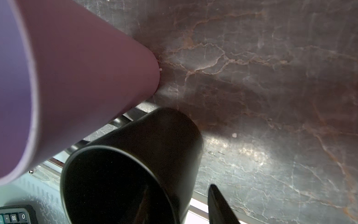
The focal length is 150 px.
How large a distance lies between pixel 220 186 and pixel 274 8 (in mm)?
169

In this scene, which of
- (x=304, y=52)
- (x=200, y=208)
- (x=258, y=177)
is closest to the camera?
(x=304, y=52)

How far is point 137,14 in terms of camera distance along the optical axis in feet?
0.533

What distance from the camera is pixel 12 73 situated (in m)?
0.097

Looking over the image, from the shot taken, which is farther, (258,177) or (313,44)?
(258,177)

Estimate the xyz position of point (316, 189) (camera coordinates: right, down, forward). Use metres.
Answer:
(0.129, 0.068, 0.150)

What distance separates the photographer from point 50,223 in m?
0.270

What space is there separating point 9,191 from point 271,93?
455 millimetres

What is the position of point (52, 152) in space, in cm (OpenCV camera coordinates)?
(-5.1, 1.5, 6.3)

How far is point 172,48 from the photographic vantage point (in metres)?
0.160

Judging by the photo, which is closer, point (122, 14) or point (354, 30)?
point (354, 30)

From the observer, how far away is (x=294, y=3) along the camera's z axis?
0.412ft

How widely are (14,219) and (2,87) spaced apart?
12.07 inches

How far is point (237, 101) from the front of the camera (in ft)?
0.501

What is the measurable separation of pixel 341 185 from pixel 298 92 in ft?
0.288

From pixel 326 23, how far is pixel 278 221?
0.176m

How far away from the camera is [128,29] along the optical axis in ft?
0.553

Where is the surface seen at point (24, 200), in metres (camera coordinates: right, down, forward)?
(-0.277, 0.148, 0.280)

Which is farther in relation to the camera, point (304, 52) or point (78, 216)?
point (304, 52)

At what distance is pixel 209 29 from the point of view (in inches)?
5.77

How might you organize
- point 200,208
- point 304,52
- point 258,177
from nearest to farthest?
point 304,52, point 258,177, point 200,208

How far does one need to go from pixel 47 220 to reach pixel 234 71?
37.1 centimetres

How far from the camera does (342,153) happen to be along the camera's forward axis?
13.8cm
